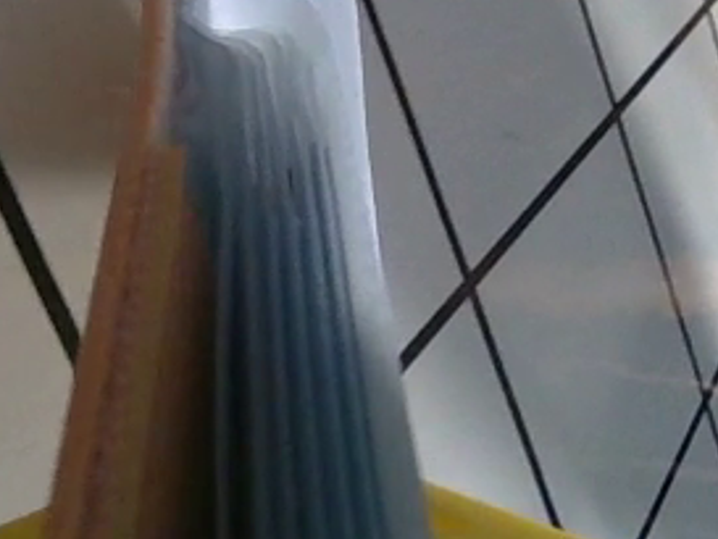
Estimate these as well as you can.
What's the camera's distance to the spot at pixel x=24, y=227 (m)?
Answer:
Around 0.146m.
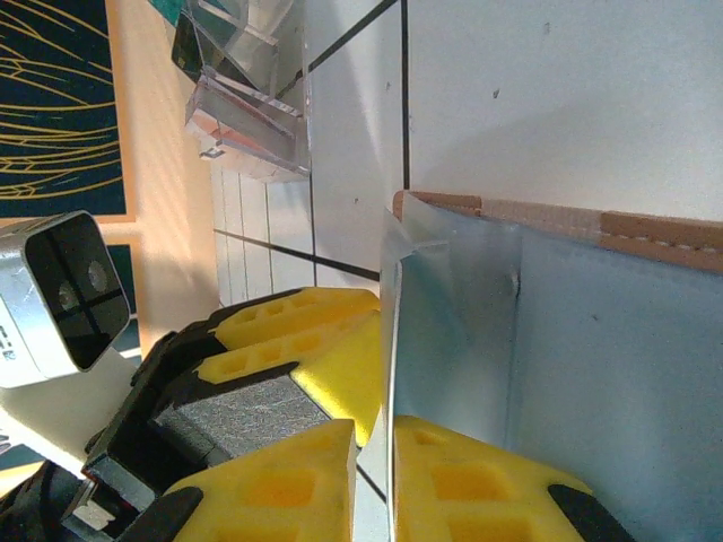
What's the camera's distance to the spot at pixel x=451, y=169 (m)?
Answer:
Around 0.133m.
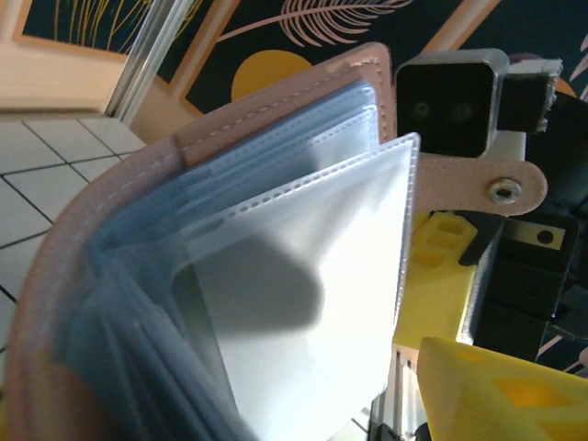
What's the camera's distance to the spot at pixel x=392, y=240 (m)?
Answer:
Around 0.105m.
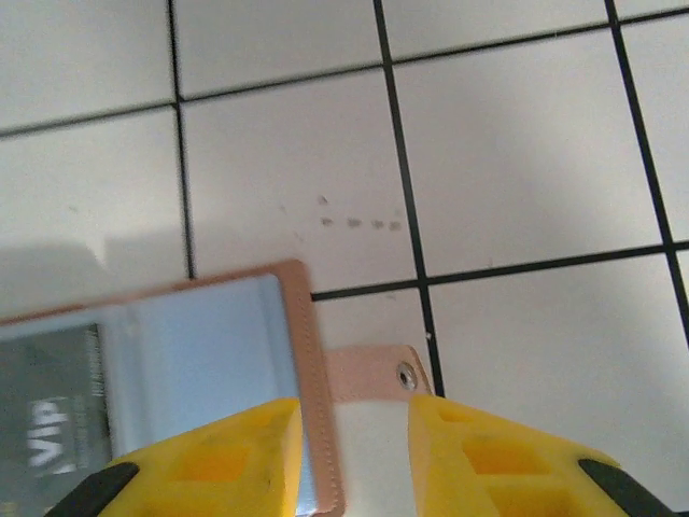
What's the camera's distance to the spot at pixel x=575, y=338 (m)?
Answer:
Around 0.169m.
